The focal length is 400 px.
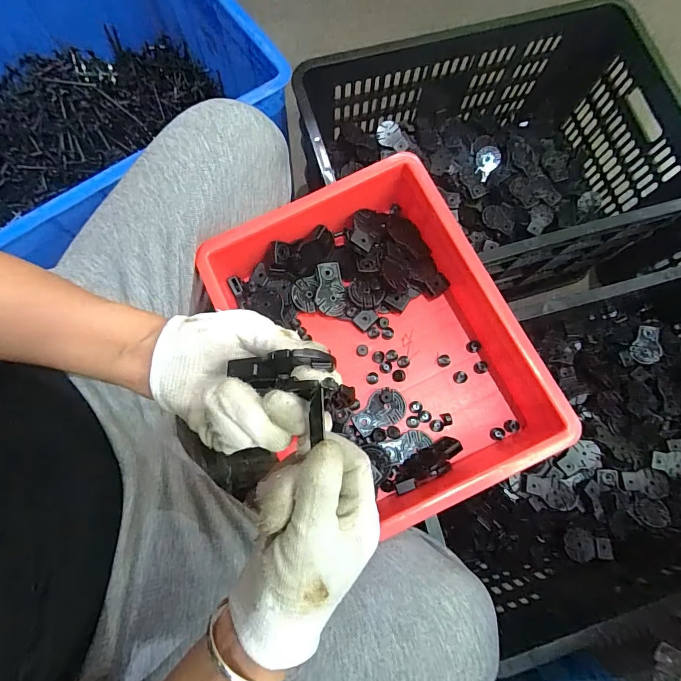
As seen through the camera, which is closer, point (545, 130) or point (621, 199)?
point (621, 199)

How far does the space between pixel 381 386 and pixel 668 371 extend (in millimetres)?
502

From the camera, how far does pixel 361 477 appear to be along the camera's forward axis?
23.4 cm

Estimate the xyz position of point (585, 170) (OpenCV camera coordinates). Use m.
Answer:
(0.451, -0.314, 0.729)

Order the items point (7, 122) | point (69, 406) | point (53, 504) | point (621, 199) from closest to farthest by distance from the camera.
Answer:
point (53, 504), point (69, 406), point (7, 122), point (621, 199)

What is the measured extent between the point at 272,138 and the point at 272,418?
32.6 cm

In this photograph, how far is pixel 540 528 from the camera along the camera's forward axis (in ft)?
1.853

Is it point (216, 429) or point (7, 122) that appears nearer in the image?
point (216, 429)

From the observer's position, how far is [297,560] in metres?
0.201

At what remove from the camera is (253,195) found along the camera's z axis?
0.418m

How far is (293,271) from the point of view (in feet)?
1.533

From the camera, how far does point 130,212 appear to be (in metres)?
0.388

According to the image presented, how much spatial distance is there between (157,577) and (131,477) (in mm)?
92

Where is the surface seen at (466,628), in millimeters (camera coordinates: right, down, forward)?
(94, 217, 298)

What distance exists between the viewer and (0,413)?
1.002 feet

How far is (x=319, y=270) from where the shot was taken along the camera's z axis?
46.9cm

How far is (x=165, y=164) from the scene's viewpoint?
0.382m

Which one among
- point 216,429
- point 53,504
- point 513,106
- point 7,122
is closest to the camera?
point 216,429

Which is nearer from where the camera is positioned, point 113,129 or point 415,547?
point 415,547

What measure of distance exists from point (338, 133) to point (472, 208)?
0.269 metres

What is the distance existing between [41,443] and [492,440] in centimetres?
42.8

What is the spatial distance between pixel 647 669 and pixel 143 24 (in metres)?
1.240

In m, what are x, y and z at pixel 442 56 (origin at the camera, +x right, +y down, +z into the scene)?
(0.155, -0.433, 0.603)
